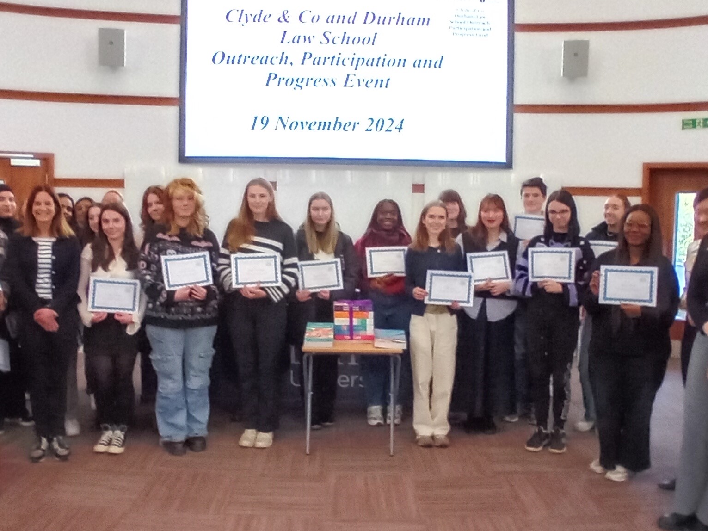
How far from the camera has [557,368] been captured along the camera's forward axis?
3534 millimetres

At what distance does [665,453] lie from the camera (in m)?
3.69

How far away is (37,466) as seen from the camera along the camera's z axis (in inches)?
135

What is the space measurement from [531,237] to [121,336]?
8.59ft

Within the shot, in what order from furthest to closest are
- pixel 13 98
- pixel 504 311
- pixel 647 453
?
1. pixel 13 98
2. pixel 504 311
3. pixel 647 453

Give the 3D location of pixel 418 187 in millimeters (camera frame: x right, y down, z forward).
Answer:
(595, -724, 5677)

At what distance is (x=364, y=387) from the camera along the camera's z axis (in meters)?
4.39

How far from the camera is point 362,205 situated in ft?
19.1

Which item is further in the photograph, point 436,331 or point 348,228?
point 348,228

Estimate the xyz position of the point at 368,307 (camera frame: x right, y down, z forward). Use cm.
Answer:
(9, 25, 365)

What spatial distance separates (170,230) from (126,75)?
322 cm

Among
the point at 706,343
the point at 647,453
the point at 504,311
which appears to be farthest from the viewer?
the point at 504,311

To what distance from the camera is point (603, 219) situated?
19.9 ft

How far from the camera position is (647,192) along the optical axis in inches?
237

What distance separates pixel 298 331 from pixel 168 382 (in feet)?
2.88

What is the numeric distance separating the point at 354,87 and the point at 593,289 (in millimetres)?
3415

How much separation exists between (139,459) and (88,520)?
67 cm

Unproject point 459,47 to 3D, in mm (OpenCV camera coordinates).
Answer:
(1021, -2104, 5884)

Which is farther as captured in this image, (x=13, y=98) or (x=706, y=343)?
(x=13, y=98)

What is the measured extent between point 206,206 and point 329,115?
145 cm

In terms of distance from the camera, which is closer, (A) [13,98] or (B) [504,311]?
(B) [504,311]

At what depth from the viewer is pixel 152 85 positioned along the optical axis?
5.98 meters

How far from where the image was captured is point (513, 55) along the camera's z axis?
5971 mm
